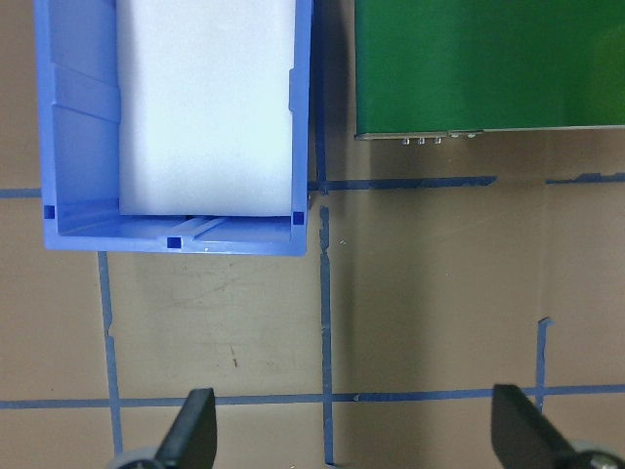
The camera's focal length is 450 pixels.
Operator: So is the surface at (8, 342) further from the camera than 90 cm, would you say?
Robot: no
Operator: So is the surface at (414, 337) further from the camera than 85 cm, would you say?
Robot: no
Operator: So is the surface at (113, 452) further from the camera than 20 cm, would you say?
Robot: yes
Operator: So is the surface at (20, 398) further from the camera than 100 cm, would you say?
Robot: no
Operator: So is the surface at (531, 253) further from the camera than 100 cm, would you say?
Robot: no
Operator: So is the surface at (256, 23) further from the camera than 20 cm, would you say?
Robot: yes
